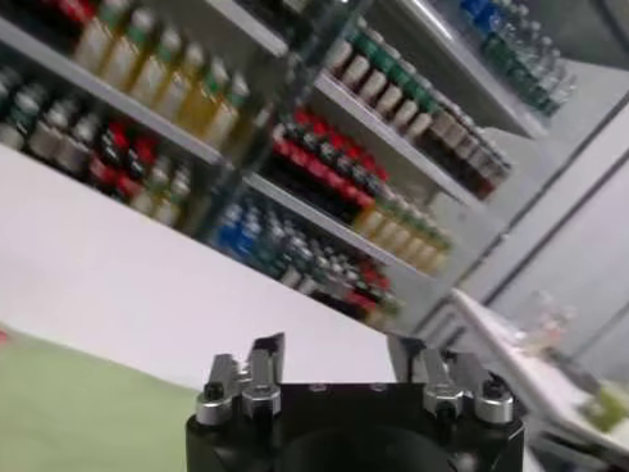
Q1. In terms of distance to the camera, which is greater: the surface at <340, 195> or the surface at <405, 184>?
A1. the surface at <405, 184>

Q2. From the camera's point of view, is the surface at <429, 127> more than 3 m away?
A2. no

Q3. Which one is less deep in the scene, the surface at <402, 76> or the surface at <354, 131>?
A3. the surface at <402, 76>

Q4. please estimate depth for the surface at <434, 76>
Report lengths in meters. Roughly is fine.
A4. roughly 1.7 m

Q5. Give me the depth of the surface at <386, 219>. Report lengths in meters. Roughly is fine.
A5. roughly 1.5 m

